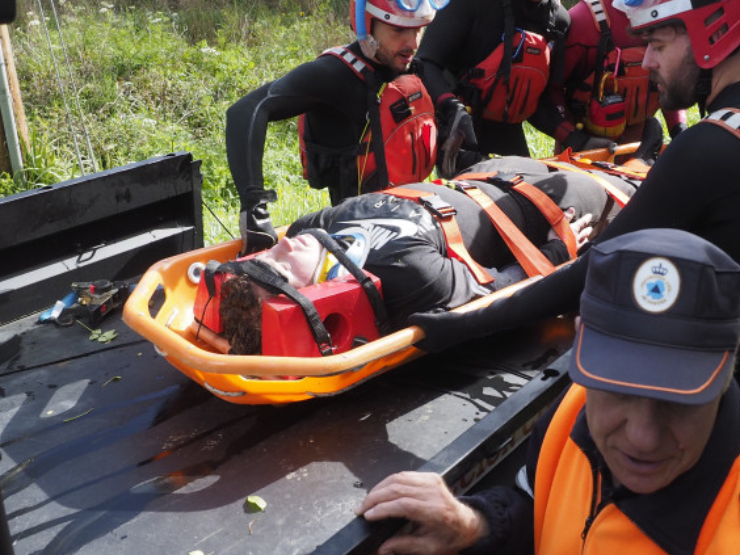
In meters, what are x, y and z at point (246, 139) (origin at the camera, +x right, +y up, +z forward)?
(-0.56, 0.62, 3.82)

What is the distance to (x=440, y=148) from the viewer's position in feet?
15.1

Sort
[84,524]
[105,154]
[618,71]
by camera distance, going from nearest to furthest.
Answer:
1. [84,524]
2. [618,71]
3. [105,154]

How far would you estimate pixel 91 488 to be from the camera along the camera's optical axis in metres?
2.61

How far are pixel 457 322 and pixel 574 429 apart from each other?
1.12 m

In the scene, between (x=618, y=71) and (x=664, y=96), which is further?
(x=618, y=71)

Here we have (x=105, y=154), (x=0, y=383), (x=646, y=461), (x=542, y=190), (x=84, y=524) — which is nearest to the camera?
(x=646, y=461)

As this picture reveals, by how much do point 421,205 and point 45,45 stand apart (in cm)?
840

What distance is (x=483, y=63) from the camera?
4774mm

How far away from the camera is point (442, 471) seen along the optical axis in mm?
2150

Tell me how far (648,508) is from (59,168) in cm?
626

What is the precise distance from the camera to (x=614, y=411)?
165cm

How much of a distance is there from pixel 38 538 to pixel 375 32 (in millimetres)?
2692

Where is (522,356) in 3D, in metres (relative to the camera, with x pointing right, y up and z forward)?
(0.61, -0.31, 3.34)

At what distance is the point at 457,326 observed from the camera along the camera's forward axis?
297 centimetres

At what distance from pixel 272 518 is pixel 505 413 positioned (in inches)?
29.2

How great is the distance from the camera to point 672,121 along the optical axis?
4.32 metres

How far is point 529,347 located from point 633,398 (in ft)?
5.84

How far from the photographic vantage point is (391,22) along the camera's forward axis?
3952 mm

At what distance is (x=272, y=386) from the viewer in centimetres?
273

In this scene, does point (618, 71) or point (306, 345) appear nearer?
point (306, 345)

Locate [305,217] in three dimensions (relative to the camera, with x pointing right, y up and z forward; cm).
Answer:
(-27, 26, 358)
